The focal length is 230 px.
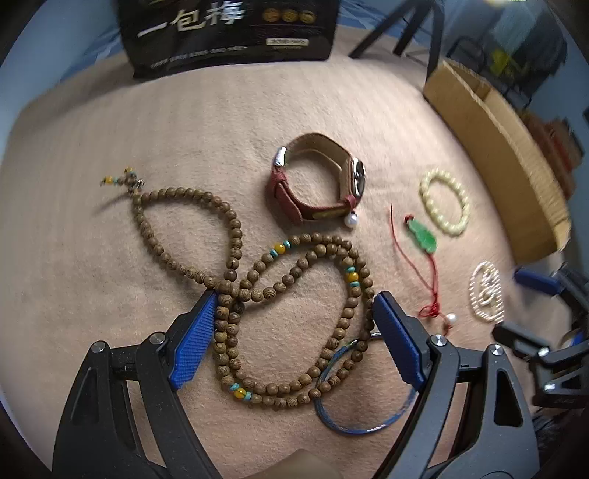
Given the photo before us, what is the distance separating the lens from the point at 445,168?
182mm

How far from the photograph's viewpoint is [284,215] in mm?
140

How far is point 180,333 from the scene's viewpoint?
2.90 inches

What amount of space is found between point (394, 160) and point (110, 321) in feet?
0.787

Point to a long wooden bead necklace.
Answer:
(257, 279)

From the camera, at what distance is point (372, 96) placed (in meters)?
0.201

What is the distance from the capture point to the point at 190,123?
153 millimetres

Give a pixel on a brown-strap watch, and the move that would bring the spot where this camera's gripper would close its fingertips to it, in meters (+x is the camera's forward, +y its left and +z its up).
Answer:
(320, 181), offset (0.022, -0.018, 0.070)

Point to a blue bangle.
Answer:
[361,397]

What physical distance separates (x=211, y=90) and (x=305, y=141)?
0.112m

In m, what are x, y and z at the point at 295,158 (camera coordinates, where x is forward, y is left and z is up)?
(0.155, 0.000, 0.052)

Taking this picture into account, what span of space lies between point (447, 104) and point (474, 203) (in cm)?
12.8

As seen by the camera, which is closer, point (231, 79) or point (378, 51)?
point (231, 79)

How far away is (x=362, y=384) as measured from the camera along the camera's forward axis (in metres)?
0.110

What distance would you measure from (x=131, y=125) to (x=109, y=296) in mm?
145

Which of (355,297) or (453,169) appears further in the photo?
(453,169)

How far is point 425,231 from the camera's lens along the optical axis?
15.0 cm

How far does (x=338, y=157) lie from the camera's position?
15.0 centimetres

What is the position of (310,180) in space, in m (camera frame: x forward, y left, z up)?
(0.151, -0.011, 0.035)

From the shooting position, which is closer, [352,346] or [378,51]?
[352,346]
